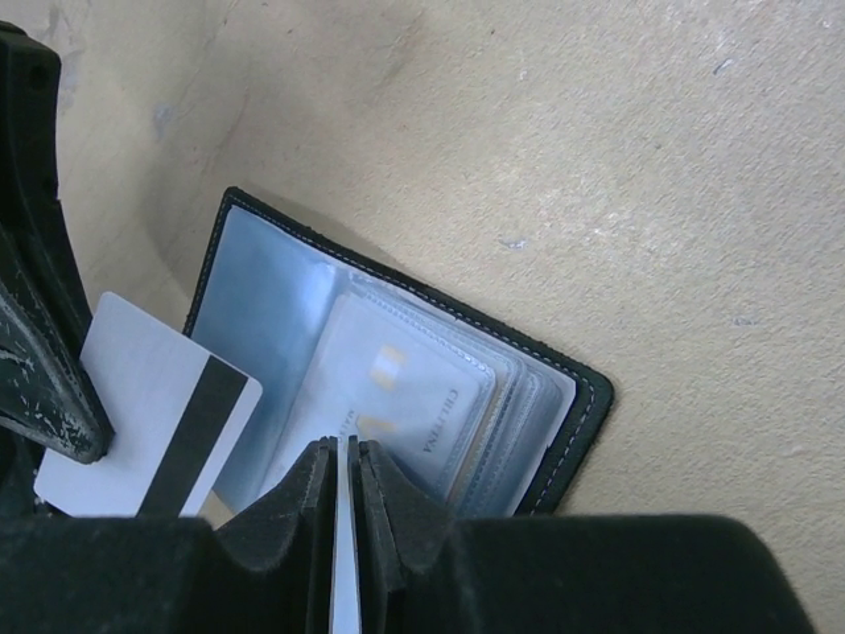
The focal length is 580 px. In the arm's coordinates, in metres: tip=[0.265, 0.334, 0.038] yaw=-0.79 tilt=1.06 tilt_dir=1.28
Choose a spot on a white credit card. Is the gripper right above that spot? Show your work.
White credit card: pixel (177, 399)
Going straight down, the gripper lands at: (344, 464)
Gap right in the picture: about -0.050 m
Gap up in the picture: about 0.017 m
Picture right, in the arm's axes = (cos(yaw), sin(yaw)) = (cos(-0.79), sin(-0.79)) = (0.704, -0.710)
Picture up, in the arm's axes = (-sin(yaw), cos(yaw)) = (0.710, 0.704)
Move = gap right * picture right + gap up * picture up = -0.050 * (0.704, -0.710) + 0.017 * (0.710, 0.704) = (-0.023, 0.047) m
Goal = tip + move = (0.265, 0.334) + (-0.023, 0.047) = (0.242, 0.381) m
Distance to move = sqrt((-0.023)^2 + 0.047^2) = 0.052 m
Lined up (within 0.02 m)? 0.052 >= 0.02, so no
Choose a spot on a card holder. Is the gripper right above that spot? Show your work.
Card holder: pixel (383, 363)
Going straight down, the gripper lands at: (344, 464)
Gap right in the picture: about 0.006 m
Gap up in the picture: about 0.027 m
Picture right, in the arm's axes = (cos(yaw), sin(yaw)) = (cos(-0.79), sin(-0.79)) = (0.704, -0.710)
Picture up, in the arm's axes = (-sin(yaw), cos(yaw)) = (0.710, 0.704)
Move = gap right * picture right + gap up * picture up = 0.006 * (0.704, -0.710) + 0.027 * (0.710, 0.704) = (0.023, 0.015) m
Goal = tip + move = (0.265, 0.334) + (0.023, 0.015) = (0.288, 0.349) m
Distance to move = sqrt(0.023^2 + 0.015^2) = 0.027 m
Lined up (within 0.02 m)? 0.027 >= 0.02, so no
